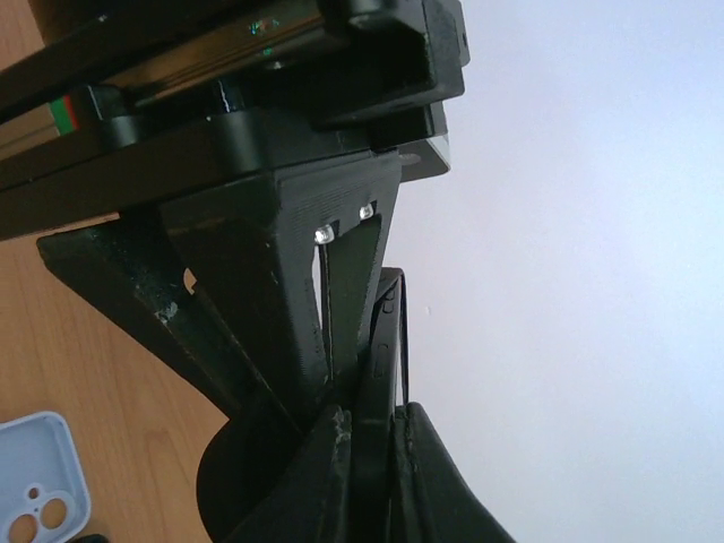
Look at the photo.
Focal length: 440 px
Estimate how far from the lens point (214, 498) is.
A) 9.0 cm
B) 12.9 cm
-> A)
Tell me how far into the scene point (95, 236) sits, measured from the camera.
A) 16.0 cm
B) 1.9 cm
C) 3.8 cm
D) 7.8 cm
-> D)
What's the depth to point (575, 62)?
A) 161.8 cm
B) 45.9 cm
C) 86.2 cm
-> B)
